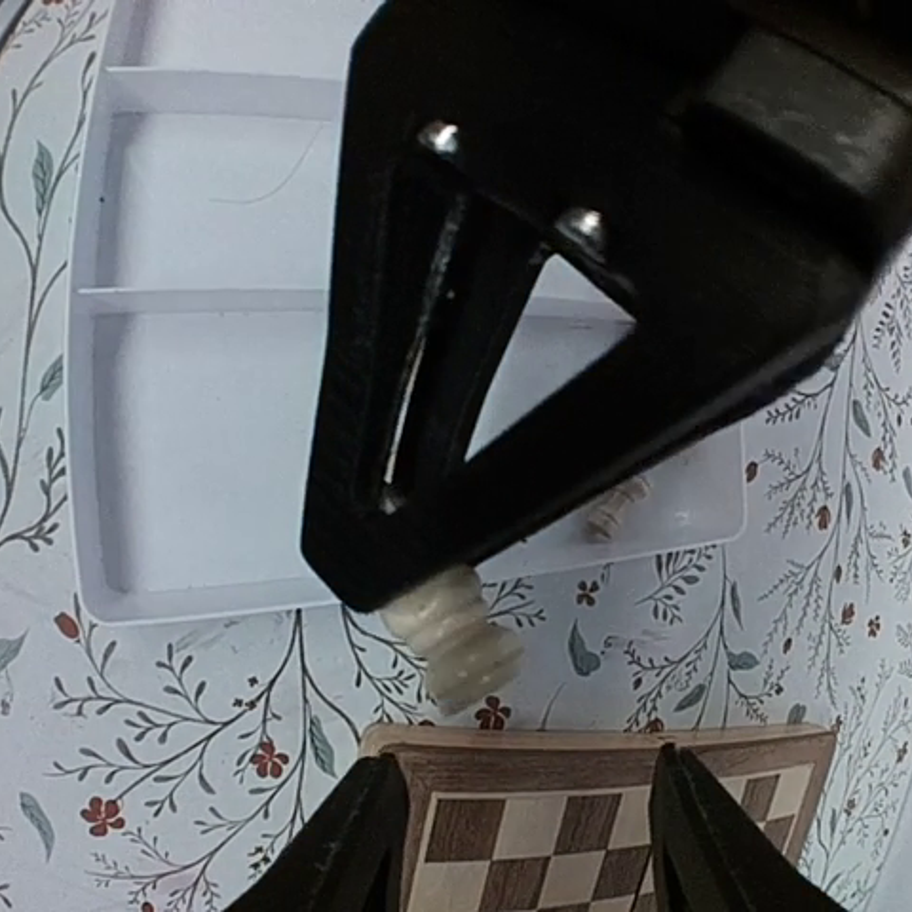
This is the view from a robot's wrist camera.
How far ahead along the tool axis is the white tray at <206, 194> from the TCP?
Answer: 0.167 metres.
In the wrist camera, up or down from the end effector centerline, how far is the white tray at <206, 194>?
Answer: Up: 0.084 metres.
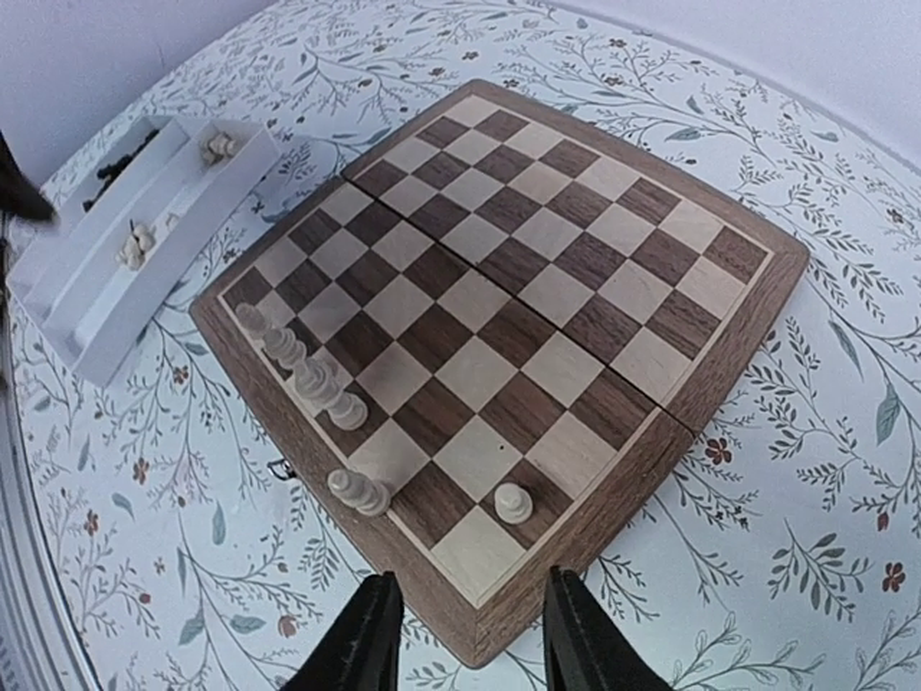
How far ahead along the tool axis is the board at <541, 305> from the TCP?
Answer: 0.171 metres.
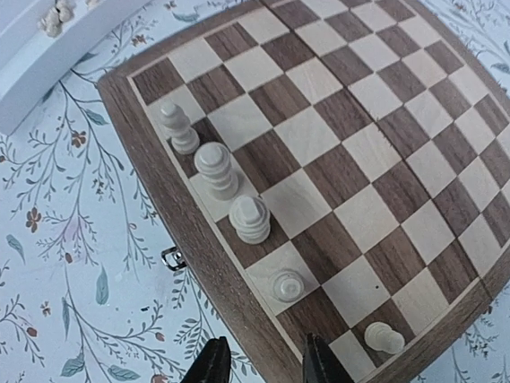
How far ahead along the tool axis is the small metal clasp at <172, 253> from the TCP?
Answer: 0.082 metres.
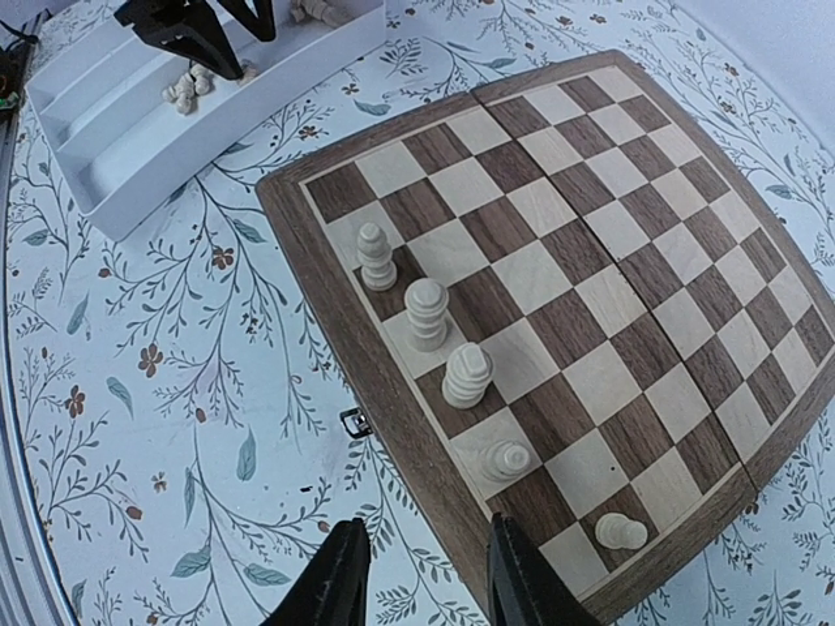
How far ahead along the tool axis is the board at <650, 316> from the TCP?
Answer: 0.119 metres.
